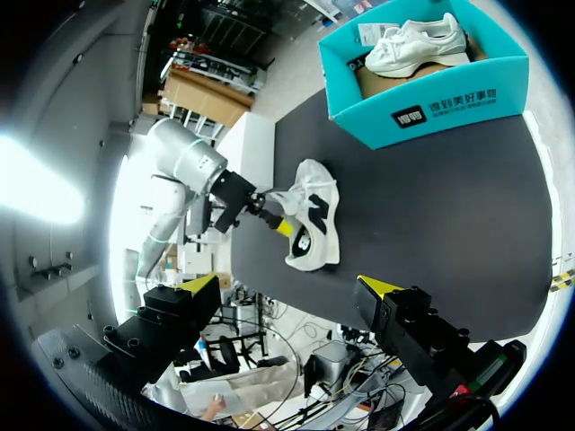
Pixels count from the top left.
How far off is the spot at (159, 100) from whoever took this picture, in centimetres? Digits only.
322.2
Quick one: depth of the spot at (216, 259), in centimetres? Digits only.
358.3
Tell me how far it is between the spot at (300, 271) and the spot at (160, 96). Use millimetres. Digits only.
5123
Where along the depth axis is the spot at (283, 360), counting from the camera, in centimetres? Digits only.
155.2
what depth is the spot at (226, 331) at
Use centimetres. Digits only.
212.1
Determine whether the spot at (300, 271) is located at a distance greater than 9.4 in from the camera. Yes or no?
yes
